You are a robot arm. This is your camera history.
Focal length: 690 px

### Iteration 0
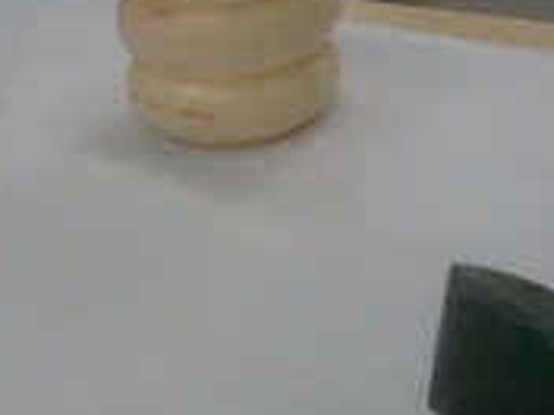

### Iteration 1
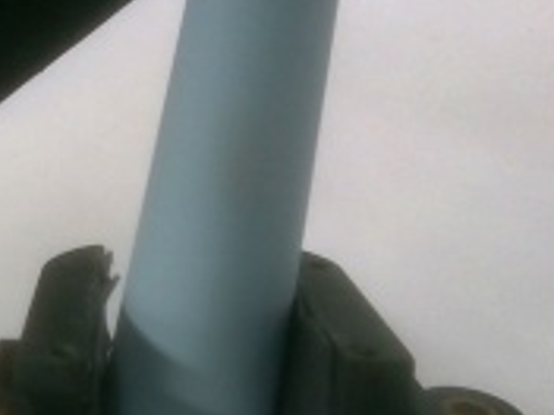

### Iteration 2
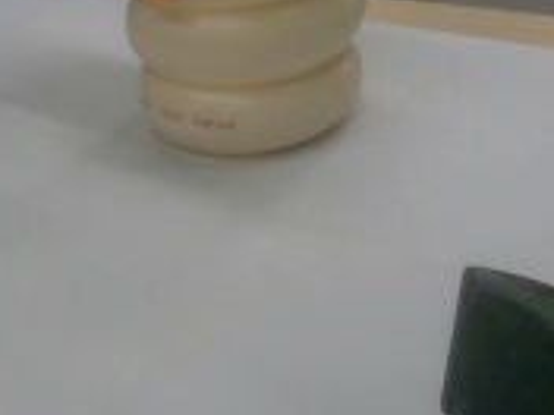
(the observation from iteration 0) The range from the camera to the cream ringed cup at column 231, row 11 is 11.5 in.
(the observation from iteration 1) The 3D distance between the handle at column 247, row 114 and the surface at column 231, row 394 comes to 1.3 in.
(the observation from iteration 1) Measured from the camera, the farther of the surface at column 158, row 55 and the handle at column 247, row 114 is the surface at column 158, row 55.
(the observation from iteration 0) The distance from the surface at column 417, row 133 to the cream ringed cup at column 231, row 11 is 4.0 in.
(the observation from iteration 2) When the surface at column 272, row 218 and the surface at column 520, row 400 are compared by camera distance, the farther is the surface at column 272, row 218.
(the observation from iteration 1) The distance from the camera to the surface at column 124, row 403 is 3.3 in.
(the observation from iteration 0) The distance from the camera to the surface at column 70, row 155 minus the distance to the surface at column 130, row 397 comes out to 4.9 in.
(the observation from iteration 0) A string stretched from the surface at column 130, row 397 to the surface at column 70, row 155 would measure 6.3 in.
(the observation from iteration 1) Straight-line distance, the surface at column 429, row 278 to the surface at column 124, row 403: 5.1 in.
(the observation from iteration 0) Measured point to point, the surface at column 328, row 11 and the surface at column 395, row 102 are 2.5 in apart.
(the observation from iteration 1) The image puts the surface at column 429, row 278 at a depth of 7.9 in.
